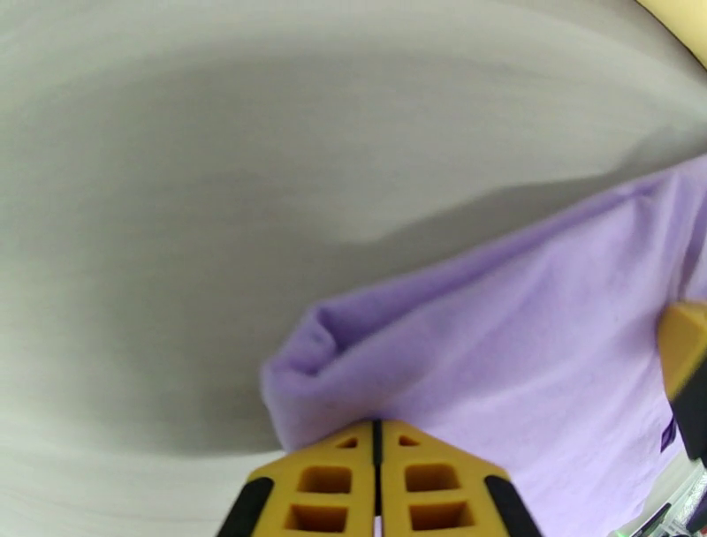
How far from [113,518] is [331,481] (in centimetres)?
9.5

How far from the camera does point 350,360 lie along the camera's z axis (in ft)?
0.280

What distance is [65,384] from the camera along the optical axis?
70mm

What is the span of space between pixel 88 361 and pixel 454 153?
110mm

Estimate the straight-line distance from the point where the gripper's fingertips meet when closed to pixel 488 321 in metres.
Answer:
0.045

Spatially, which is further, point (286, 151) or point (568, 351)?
point (568, 351)

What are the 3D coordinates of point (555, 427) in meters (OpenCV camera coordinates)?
(0.072, 0.062, 0.115)

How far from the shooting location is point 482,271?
9.5 centimetres

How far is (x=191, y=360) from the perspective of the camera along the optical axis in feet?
0.264

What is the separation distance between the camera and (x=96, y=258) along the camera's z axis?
6.9cm

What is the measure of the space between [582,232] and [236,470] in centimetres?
12.6

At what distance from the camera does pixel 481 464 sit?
6.5cm

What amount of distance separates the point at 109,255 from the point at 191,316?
0.083 feet

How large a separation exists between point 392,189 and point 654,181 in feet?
0.385

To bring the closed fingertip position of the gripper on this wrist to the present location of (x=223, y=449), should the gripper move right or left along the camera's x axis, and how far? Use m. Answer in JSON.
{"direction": "left", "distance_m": 0.041}

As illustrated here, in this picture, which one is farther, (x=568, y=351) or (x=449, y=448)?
(x=568, y=351)

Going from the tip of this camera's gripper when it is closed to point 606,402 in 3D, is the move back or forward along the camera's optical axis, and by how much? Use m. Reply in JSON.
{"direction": "forward", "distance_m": 0.033}

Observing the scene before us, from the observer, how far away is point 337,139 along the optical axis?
3.18 inches

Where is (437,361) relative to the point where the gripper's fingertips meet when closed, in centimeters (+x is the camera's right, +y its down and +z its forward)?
(1.6, -2.3, 0.0)

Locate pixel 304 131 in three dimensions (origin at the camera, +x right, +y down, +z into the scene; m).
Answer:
(-0.013, -0.029, 0.078)

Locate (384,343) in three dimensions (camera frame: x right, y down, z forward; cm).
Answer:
(0.5, 1.9, 8.7)

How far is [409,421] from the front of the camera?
0.306ft

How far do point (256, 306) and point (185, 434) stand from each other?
0.043 m

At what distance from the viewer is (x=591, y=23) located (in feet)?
0.313

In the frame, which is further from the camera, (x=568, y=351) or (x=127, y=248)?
(x=568, y=351)
